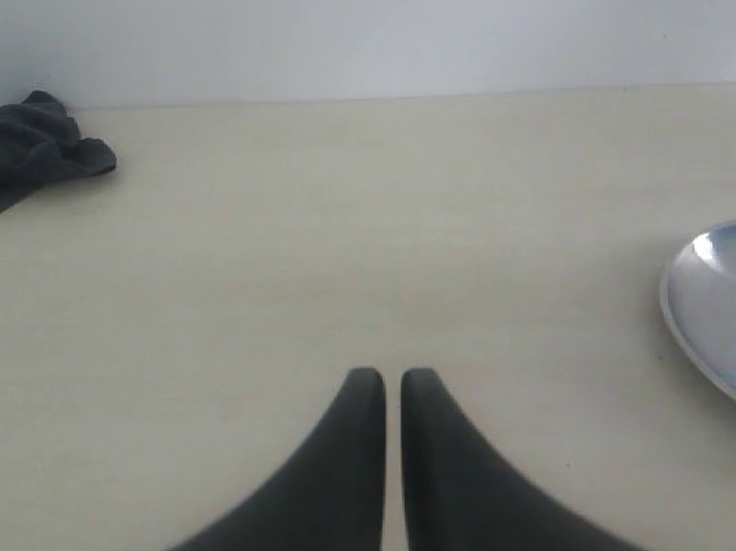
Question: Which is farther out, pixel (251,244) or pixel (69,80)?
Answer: pixel (69,80)

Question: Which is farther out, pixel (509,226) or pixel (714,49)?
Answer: pixel (714,49)

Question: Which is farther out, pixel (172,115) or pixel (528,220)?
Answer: pixel (172,115)

